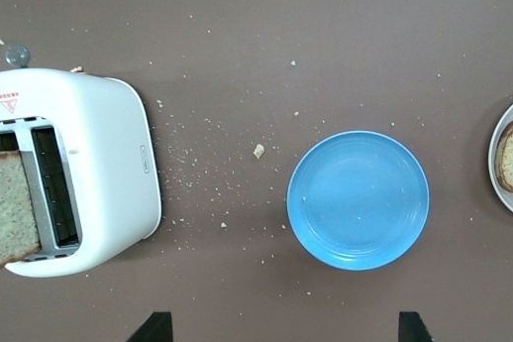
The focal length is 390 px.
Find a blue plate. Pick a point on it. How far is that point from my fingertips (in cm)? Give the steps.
Where the fingertips would meet: pixel (287, 320), depth ≈ 16.4 cm
Blue plate: pixel (358, 202), depth ≈ 55.1 cm
Ahead = object depth - fingertip depth = 55.1 - 16.4 = 38.7 cm
Right of the fingertips ≈ 7.7 cm
Down from the fingertips ≈ -2.2 cm
Total distance = sqrt(ahead^2 + right^2 + down^2) = sqrt(38.7^2 + 7.7^2 + (-2.2)^2) = 39.5 cm
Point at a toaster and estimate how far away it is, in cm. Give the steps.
Position in the image: (77, 128)
Edge pixels: (62, 71), (88, 269)
Apparent span = sqrt((88 - 62)^2 + (269 - 71)^2) = 200 px
True span ≈ 21.0 cm
Distance = focal length * true span / apparent span = 390 * 21.0 / 200 = 41.0 cm
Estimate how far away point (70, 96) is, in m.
0.389
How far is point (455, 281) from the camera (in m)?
0.571
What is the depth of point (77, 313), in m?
0.585
